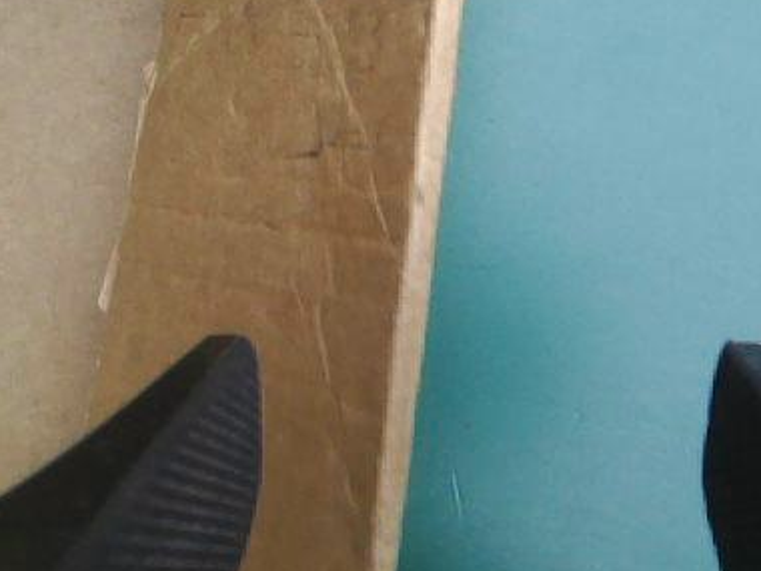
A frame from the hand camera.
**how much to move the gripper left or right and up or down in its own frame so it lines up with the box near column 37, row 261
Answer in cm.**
Left: 11.3 cm, then down: 4.3 cm.

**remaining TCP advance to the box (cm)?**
12.5 cm.

